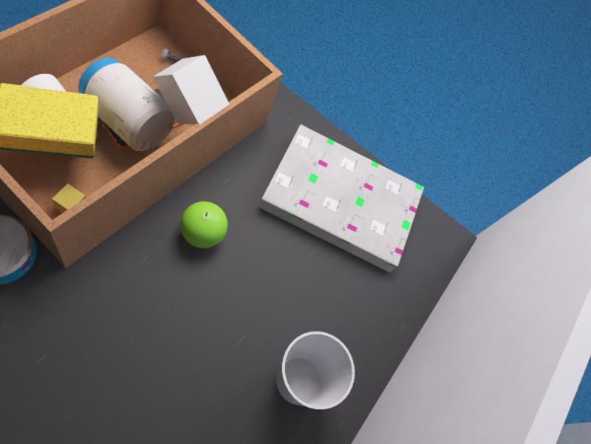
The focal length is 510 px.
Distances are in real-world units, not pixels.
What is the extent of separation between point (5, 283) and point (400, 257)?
533 mm

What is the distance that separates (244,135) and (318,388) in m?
0.397

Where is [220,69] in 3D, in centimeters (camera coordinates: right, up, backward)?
(-12.1, 24.4, -82.5)

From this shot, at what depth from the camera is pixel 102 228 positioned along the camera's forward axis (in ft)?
2.175

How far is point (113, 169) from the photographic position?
0.740 meters

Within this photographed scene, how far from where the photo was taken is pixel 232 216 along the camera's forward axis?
0.760m

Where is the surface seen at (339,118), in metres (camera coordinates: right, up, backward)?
(0.153, 0.361, -1.784)

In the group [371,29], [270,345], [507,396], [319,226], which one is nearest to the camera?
[507,396]

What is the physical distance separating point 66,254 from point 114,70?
25.9cm

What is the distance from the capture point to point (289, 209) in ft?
2.481

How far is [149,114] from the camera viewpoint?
0.683 metres

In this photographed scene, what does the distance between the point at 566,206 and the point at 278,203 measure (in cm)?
37.6

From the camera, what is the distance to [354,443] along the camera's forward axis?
25.80 inches

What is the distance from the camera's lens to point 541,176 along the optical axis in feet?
6.273

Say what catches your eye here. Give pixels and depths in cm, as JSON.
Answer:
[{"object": "book", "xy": [343, 198], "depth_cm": 78.8}, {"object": "cup", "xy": [315, 371], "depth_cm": 69.1}, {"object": "cube", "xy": [67, 198], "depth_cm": 67.5}, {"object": "jar", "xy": [127, 103], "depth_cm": 68.5}]

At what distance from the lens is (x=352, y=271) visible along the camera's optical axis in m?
0.772

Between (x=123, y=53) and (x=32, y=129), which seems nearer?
(x=32, y=129)
